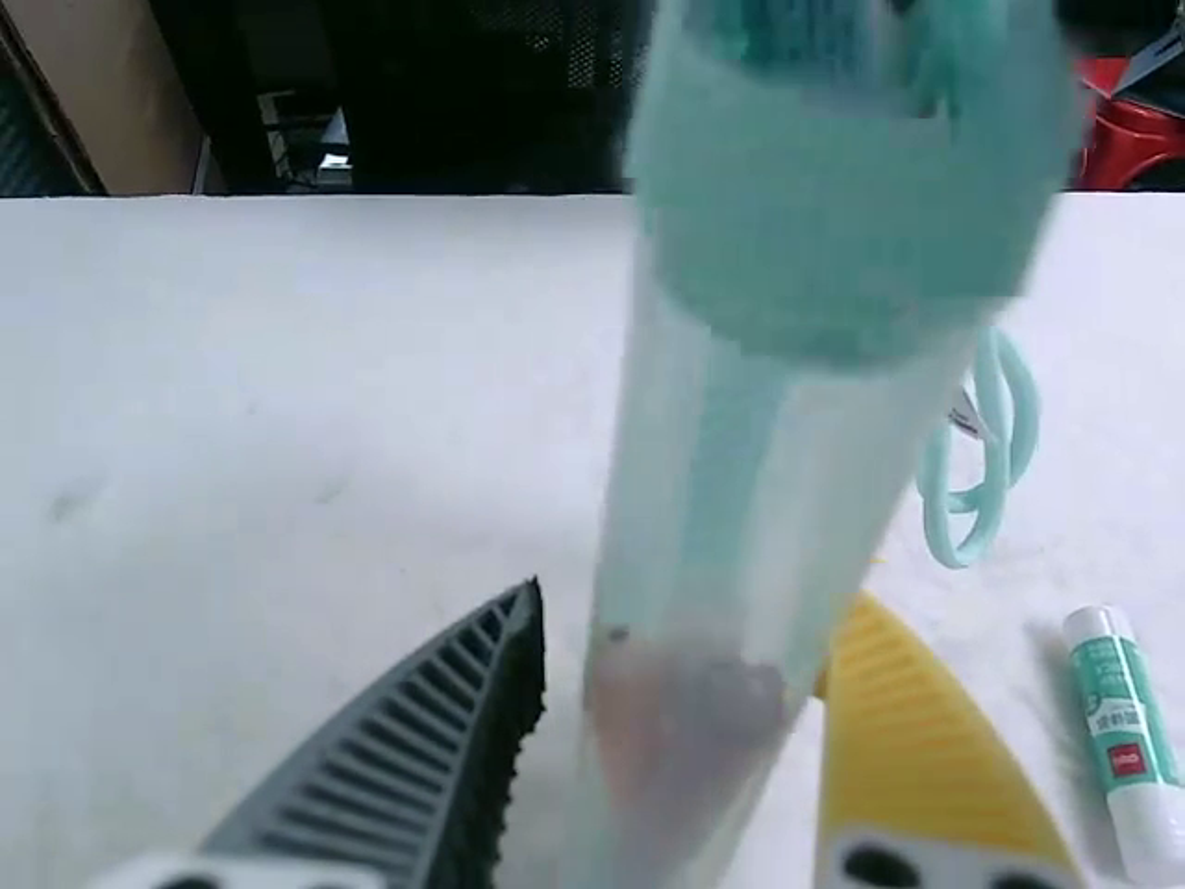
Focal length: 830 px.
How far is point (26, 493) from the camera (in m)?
0.291
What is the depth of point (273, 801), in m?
0.084
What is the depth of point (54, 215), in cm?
41.3
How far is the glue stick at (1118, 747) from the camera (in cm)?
22.4
